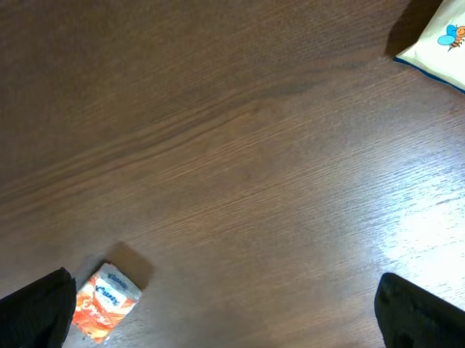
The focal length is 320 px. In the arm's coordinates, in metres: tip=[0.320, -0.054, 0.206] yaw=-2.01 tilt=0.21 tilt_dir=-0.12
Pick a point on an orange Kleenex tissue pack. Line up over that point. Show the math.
Orange Kleenex tissue pack: pixel (108, 294)
Where the gripper would land: (239, 158)
Gap right in the picture: about -0.137 m
Gap up in the picture: about -0.147 m
Picture right, in the arm's axes = (cos(yaw), sin(yaw)) = (cos(-2.01), sin(-2.01)) = (-0.425, -0.905)
Picture up, in the arm's axes = (-sin(yaw), cos(yaw)) = (0.905, -0.425)
Move = gap right * picture right + gap up * picture up = -0.137 * (-0.425, -0.905) + (-0.147) * (0.905, -0.425) = (-0.075, 0.186) m
Target = tip + move = (0.320, -0.054) + (-0.075, 0.186) = (0.245, 0.132) m
Distance to move = sqrt((-0.075)^2 + 0.186^2) = 0.201 m
Lined up before moving (within 0.02 m)? 0.201 >= 0.02, so no
